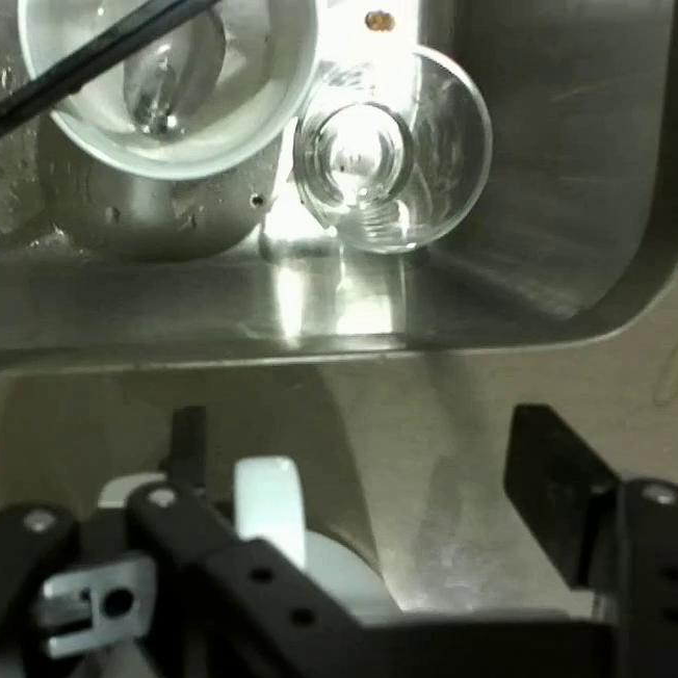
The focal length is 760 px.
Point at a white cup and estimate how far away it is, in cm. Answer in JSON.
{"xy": [225, 118], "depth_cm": 34.4}
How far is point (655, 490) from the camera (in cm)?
12.4
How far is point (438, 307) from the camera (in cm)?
29.4
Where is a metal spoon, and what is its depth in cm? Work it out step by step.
Pixel: (174, 69)
Endpoints: (129, 111), (225, 53)
Size in the image = √((225 - 129)² + (111 - 53)²) = 112 px
True size ≈ 4.9 cm
Distance from the camera = focal length × true size / size in the image = 760 × 4.9 / 112 = 33.3 cm
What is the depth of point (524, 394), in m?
0.199
